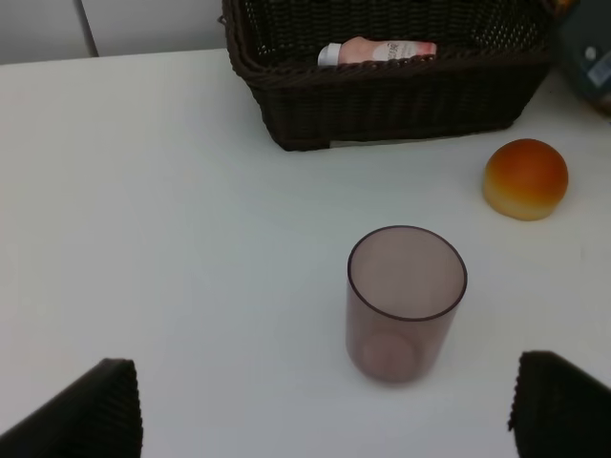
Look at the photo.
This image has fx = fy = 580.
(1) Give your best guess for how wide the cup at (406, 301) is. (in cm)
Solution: 7 cm
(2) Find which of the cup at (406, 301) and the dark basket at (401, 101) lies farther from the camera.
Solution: The dark basket
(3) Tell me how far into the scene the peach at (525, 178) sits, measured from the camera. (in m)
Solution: 0.46 m
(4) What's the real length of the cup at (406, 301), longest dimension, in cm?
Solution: 10 cm
